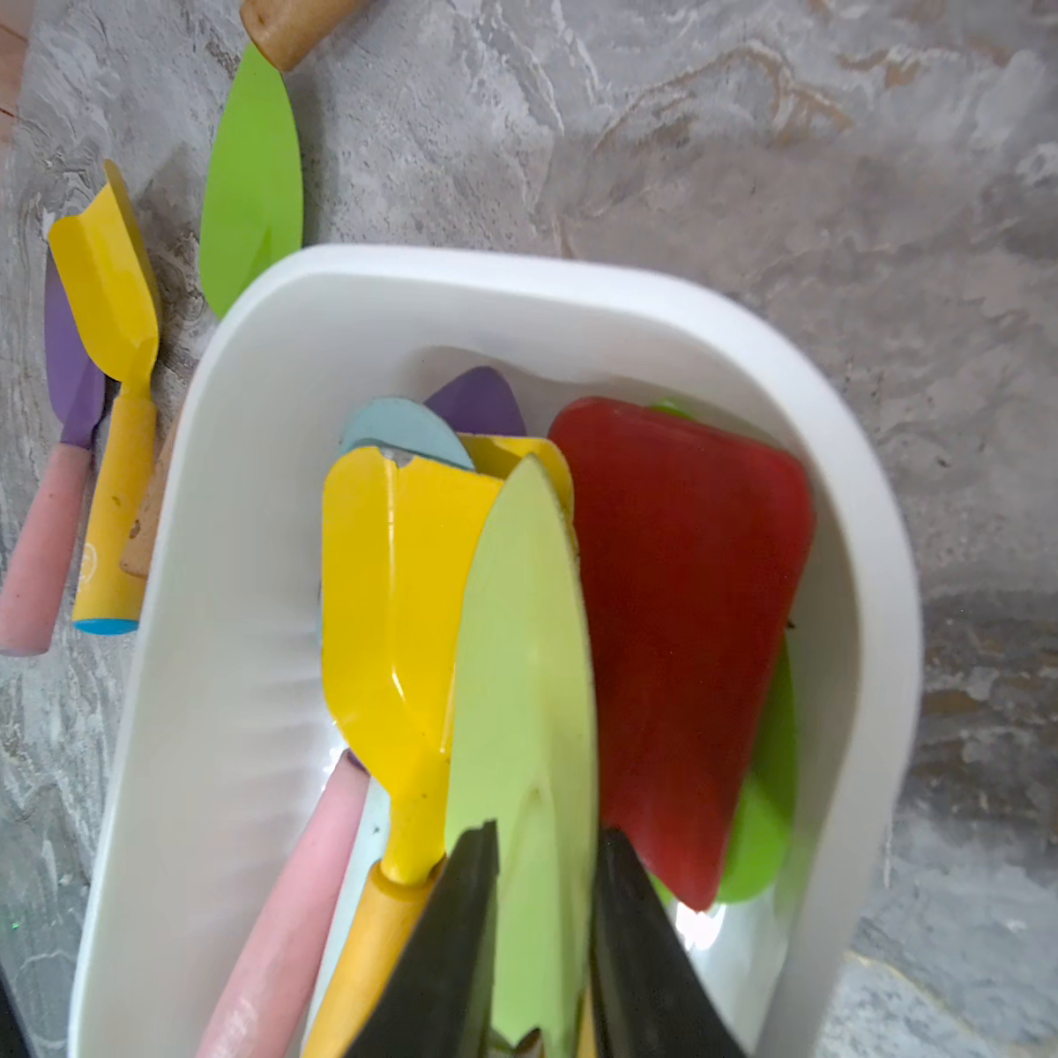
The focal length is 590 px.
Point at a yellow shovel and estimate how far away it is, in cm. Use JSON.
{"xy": [108, 277], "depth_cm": 28.9}
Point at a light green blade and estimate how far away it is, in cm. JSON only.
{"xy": [255, 185], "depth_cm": 23.7}
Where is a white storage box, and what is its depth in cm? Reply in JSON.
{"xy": [354, 324], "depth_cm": 14.2}
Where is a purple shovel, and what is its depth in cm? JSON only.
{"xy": [31, 592], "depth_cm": 29.4}
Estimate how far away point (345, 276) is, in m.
0.122
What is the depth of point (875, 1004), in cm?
12.2
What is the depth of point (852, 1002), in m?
0.124
